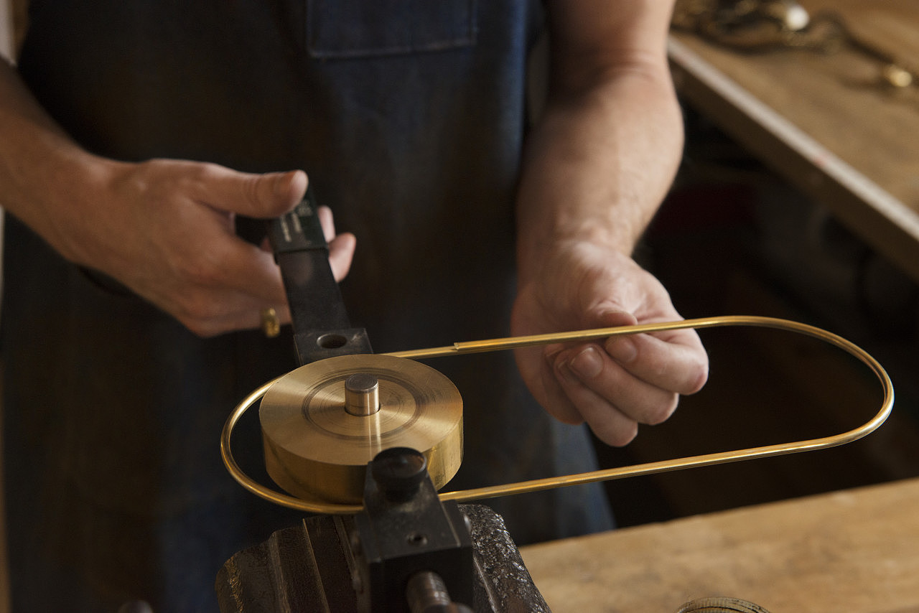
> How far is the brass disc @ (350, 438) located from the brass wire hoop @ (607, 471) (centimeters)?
11.5 cm
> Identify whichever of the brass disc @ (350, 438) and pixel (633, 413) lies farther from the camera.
pixel (633, 413)
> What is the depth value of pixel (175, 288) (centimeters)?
80.6 cm
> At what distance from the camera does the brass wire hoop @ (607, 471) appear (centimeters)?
55.5 cm
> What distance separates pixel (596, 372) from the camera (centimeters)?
63.9 cm
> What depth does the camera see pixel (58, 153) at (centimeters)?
82.0 cm
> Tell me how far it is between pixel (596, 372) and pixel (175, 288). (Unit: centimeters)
30.1 cm
